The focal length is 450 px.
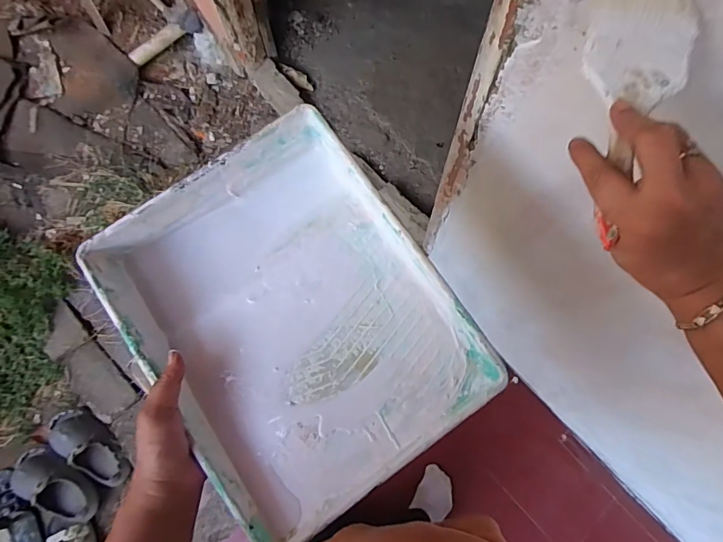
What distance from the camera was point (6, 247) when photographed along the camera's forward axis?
1.254 meters

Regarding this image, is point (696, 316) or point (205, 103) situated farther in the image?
point (205, 103)

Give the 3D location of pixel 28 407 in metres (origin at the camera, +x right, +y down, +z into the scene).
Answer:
(-0.825, 0.338, 1.229)

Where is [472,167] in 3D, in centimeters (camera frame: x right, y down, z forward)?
(18.3, -17.0, 70.7)

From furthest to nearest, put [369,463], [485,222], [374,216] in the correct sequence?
[485,222]
[374,216]
[369,463]

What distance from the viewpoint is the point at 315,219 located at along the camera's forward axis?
0.528 metres

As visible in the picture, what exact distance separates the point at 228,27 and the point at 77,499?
121.8 cm

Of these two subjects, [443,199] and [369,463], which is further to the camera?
[443,199]

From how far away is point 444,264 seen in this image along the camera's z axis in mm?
1081

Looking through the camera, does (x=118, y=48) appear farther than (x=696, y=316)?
Yes

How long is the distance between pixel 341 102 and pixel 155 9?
58.7 centimetres

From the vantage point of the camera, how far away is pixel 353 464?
0.448 m

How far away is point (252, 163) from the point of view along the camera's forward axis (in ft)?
1.661

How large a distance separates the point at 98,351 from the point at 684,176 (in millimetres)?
1315

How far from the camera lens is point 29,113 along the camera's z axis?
1.245 meters

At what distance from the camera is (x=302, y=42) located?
1391 millimetres

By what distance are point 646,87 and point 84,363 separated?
1.342 m

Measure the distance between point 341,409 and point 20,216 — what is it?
125.3cm

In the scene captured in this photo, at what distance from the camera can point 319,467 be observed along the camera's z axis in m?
0.453

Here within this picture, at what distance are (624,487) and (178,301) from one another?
1.197 meters

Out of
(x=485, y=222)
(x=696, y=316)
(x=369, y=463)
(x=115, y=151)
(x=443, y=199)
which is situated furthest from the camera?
(x=115, y=151)

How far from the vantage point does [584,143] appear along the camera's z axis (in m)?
0.308

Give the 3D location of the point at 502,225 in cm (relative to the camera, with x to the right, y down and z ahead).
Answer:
(24.9, -8.1, 75.7)
